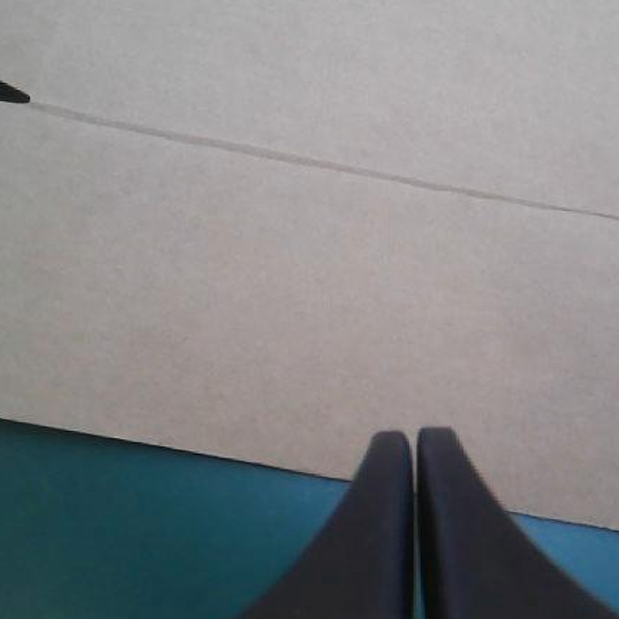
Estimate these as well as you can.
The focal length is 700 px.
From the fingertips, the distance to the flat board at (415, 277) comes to 4.6 inches.
